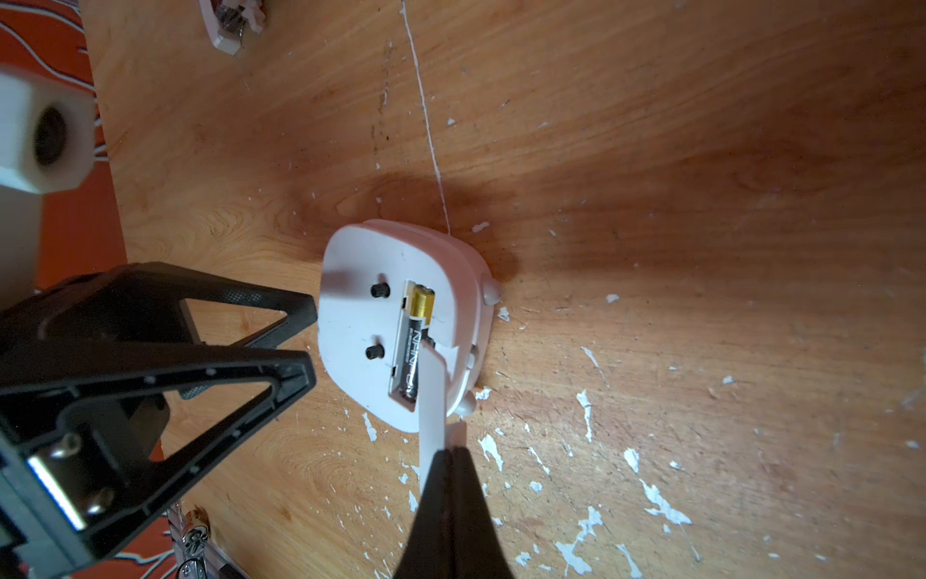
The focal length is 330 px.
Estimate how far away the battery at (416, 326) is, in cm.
15.6
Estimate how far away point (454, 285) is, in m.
0.136
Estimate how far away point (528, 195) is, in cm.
15.3
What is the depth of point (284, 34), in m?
0.230
